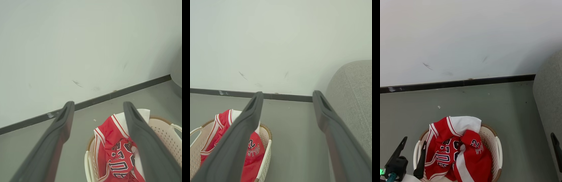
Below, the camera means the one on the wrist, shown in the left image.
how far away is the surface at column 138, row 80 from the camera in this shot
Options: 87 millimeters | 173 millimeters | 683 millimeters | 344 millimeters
683 millimeters

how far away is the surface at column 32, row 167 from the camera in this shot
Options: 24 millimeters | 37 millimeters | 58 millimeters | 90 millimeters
58 millimeters

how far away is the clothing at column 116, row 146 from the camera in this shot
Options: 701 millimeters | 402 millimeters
402 millimeters

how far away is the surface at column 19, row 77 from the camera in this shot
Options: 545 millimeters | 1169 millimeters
545 millimeters

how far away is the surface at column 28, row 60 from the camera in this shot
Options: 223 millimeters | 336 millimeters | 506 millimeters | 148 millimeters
506 millimeters

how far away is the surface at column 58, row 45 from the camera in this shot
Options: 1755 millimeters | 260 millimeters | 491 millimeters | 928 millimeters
491 millimeters

